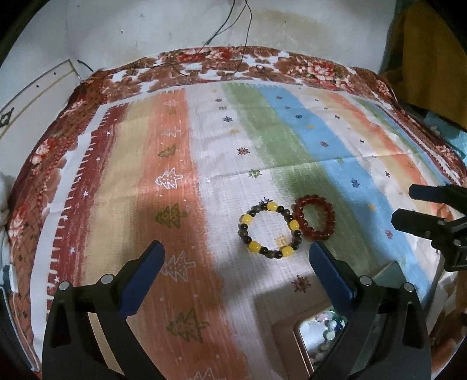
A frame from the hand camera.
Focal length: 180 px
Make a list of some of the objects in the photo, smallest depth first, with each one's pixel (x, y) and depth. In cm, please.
- black yellow bead bracelet: [287, 251]; 20.1 cm
- red bead bracelet: [309, 232]; 22.0 cm
- striped cloth: [179, 168]; 27.7 cm

